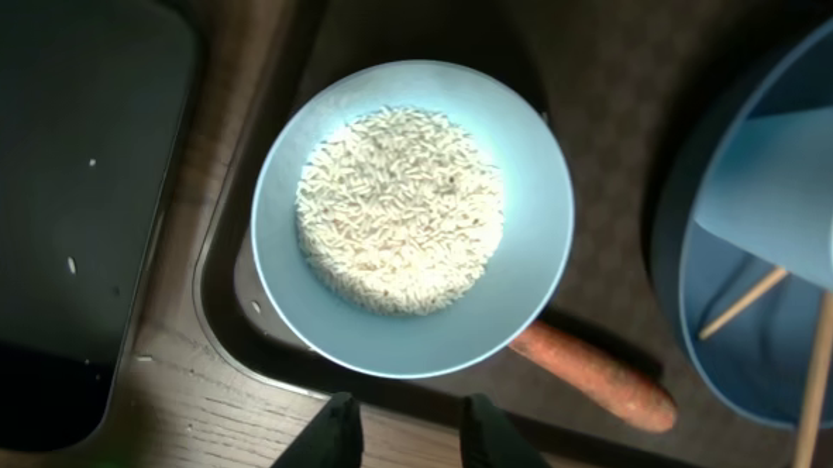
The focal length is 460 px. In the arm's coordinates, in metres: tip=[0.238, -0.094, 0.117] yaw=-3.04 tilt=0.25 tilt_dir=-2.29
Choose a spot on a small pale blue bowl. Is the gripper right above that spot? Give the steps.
Small pale blue bowl: pixel (403, 347)
Going straight down, the gripper lands at: (357, 262)
Error right in the picture ≈ 0.019 m
Error up in the picture ≈ -0.035 m
Picture right, in the arm's axes = (cos(yaw), sin(yaw)) = (cos(-3.04), sin(-3.04)) = (-0.995, -0.101)
Picture up, in the arm's axes = (-sin(yaw), cos(yaw)) = (0.101, -0.995)
Move = error right * picture right + error up * picture up = 0.019 * (-0.995, -0.101) + (-0.035) * (0.101, -0.995) = (-0.022, 0.033) m
Target = tip + move = (0.238, -0.094) + (-0.022, 0.033) = (0.216, -0.061) m
Length of the move = sqrt((-0.022)^2 + 0.033^2) = 0.040 m
Lined up (within 0.02 m)? 0.040 >= 0.02, so no
